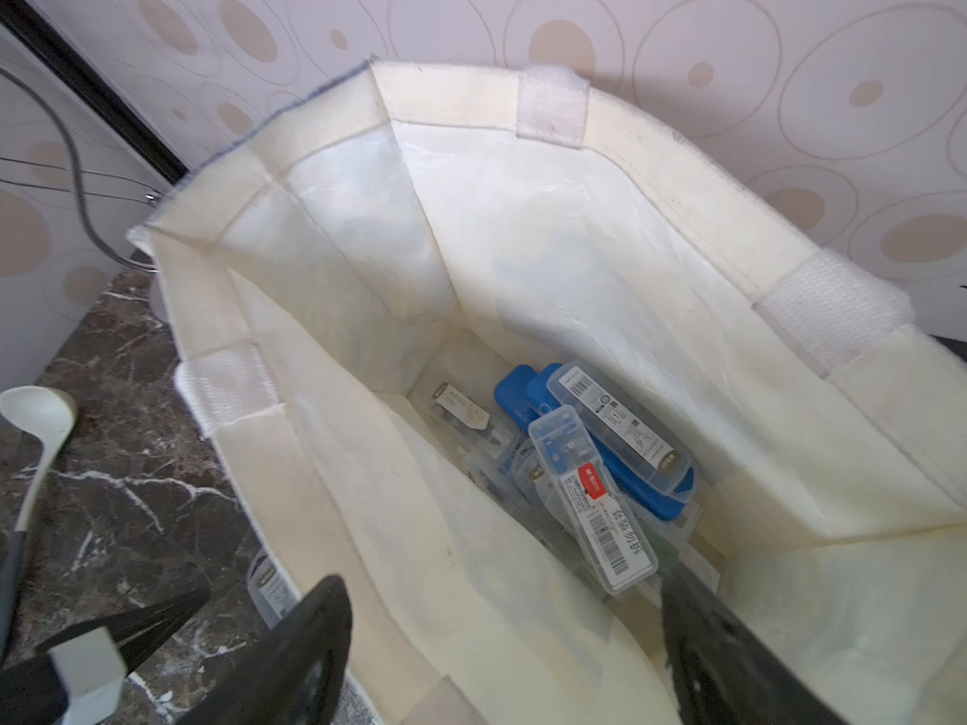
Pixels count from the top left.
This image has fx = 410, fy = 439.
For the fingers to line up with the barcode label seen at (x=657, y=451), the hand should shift 0.118 m to the right.
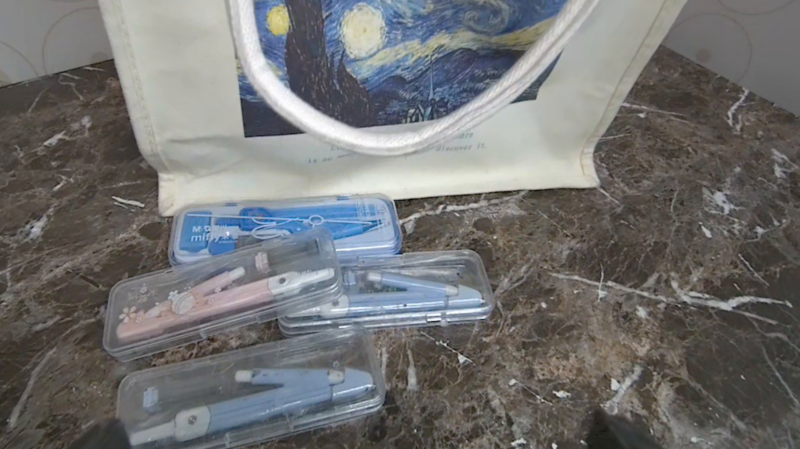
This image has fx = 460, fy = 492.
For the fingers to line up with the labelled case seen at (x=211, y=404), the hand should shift 0.079 m to the left.
